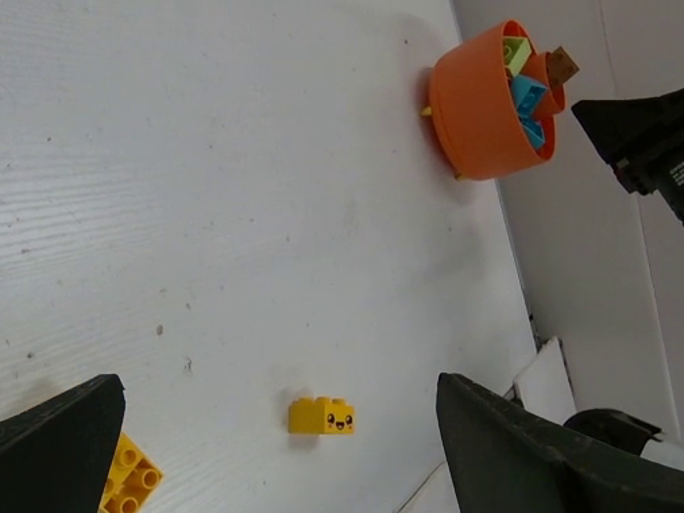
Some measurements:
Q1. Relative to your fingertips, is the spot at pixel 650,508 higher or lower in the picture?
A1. Lower

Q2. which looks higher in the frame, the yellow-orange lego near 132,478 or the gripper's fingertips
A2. The gripper's fingertips

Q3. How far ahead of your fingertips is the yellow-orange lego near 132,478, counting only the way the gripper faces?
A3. About 2.0 cm

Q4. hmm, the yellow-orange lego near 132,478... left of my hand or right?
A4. Left

